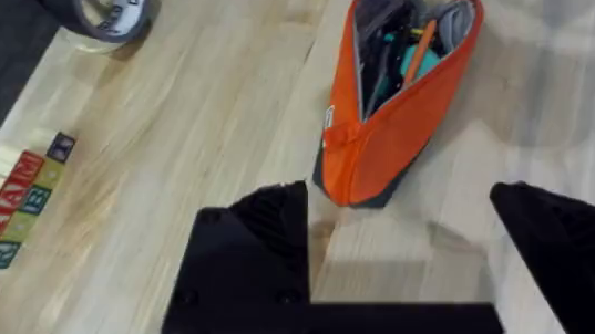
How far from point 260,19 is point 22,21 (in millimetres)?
1674

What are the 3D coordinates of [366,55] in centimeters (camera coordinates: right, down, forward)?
(6.9, -11.2, 40.2)

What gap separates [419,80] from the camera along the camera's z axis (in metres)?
0.317

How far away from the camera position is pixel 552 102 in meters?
0.397

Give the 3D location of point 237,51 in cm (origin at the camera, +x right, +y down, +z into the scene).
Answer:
(-6.8, -13.3, 46.5)

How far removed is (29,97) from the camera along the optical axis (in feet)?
1.594

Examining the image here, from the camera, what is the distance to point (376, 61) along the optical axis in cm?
40.0

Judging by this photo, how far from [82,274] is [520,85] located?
1.584 feet

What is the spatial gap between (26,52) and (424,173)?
179.1 centimetres

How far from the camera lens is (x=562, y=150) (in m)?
0.381

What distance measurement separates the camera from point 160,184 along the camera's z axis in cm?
42.9

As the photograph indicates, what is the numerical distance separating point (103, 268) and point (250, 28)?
11.99 inches

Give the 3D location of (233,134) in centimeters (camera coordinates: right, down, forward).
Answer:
(-6.9, -3.5, 43.4)

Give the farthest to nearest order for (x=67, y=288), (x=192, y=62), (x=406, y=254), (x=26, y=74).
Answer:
(x=26, y=74) → (x=192, y=62) → (x=67, y=288) → (x=406, y=254)

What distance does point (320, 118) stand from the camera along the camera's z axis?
42.6cm

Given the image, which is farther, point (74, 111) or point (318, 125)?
point (74, 111)

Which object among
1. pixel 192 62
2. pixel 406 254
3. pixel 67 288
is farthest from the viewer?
pixel 192 62

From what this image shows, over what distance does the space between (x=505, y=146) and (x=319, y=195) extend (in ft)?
0.619

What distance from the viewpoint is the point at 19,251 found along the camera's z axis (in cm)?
42.9

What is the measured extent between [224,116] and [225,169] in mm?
61

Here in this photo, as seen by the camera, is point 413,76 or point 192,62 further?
point 192,62

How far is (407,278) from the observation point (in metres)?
0.367

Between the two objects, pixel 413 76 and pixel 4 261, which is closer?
pixel 413 76
